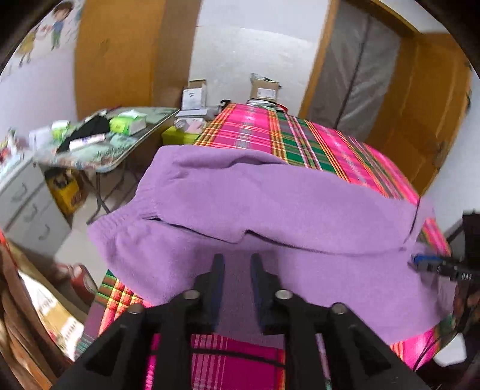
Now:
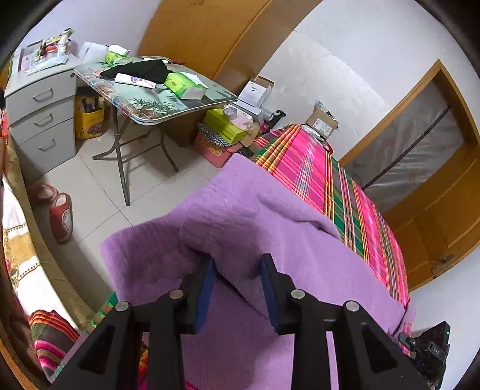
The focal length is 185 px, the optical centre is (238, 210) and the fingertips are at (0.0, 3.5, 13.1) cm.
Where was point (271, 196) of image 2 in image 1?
[193, 157]
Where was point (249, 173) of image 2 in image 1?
[170, 153]
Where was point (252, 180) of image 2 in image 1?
[175, 155]
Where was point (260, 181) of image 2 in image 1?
[184, 152]
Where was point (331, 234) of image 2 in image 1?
[272, 162]
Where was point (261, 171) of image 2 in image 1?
[190, 146]
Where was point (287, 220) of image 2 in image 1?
[215, 169]
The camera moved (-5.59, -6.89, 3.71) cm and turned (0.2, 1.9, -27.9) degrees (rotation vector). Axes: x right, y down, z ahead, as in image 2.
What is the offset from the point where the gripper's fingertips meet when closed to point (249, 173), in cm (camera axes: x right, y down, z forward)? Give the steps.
In image 1: (170, 153)
Lens distortion: small
With the camera's turn undone = (170, 153) rotated by (-0.2, -1.9, 27.9) degrees = (198, 126)
Shift in x = 198 - 249 = -51 px
Pixels from centre = 198 - 238 = -40 px
Depth = (focal length * move right - pixels from centre * move ahead) / shift = (185 * (-5.59) - (-40) * 3.71) / (-51) = (-1034.15 - (-148.4)) / (-51) = -885.75 / (-51) = 17.4 cm
Right of the camera = (x - centre x) * depth / focal length = (249 - 238) * 17.4 / 185 = 1.0 cm
Down from the camera = (y - centre y) * depth / focal length = (173 - 210) * 17.4 / 185 = -3.5 cm
From the fingertips = (right, down, depth) - fingertips = (1.0, -3.5, 17.4) - (0.0, 3.5, 13.1) = (1.0, -7.0, 4.3) cm
Would closing now pinch that exact spot? no
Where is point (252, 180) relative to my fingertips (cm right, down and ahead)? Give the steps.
In image 1: (175, 155)
Lens distortion: small
With the camera's turn undone = (175, 155) rotated by (-0.2, -1.9, 27.9) degrees = (202, 130)
Shift in x = 202 - 252 = -50 px
Pixels from centre = 202 - 238 = -36 px
Depth = (focal length * move right - pixels from centre * move ahead) / shift = (185 * (-5.59) - (-36) * 3.71) / (-50) = (-1034.15 - (-133.56)) / (-50) = -900.59 / (-50) = 18.0 cm
Right of the camera = (x - centre x) * depth / focal length = (252 - 238) * 18.0 / 185 = 1.4 cm
Down from the camera = (y - centre y) * depth / focal length = (180 - 210) * 18.0 / 185 = -2.9 cm
From the fingertips = (right, down, depth) - fingertips = (1.4, -2.9, 18.0) - (0.0, 3.5, 13.1) = (1.4, -6.4, 4.9) cm
Would closing now pinch that exact spot? no
